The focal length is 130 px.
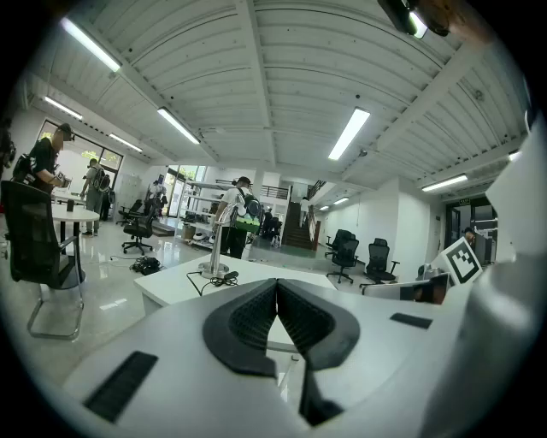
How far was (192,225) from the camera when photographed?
302.5 centimetres

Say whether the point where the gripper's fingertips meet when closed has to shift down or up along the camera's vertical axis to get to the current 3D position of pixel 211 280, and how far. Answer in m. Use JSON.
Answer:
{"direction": "down", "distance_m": 0.205}

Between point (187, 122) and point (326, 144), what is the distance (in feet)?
9.576

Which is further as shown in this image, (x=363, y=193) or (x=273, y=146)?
(x=363, y=193)

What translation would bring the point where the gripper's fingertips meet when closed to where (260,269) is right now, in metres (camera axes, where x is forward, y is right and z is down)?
(0.629, -0.090, 0.260)

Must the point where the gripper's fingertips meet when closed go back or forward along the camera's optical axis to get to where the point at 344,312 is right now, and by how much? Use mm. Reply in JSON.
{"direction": "back", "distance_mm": 54}

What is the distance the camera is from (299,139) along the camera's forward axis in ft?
7.548

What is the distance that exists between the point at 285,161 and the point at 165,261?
11.581ft

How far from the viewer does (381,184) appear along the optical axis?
9.665 ft

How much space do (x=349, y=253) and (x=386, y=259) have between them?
85.1cm

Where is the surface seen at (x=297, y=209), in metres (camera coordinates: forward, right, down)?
(4.518, 0.820, -0.279)

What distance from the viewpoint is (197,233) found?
3163mm

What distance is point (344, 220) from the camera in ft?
14.978

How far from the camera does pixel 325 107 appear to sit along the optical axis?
1.438 meters

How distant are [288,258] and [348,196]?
10.157ft

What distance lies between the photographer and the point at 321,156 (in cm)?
273.1

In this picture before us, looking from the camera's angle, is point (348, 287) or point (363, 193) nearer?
point (348, 287)

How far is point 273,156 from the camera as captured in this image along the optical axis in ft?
9.595

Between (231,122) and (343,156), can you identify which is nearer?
(231,122)

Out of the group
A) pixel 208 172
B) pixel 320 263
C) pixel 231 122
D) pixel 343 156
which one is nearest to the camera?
pixel 231 122

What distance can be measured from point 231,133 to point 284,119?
4.098 feet

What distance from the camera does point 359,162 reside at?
234.5cm

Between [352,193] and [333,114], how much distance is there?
11.020 feet

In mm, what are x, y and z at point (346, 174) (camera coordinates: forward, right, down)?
(3021, 1902, -1125)

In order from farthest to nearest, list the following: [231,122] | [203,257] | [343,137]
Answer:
[231,122] → [343,137] → [203,257]

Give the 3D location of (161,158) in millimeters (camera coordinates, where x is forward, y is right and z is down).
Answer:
(3506, -4049, -2097)

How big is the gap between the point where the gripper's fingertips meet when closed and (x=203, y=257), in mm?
777
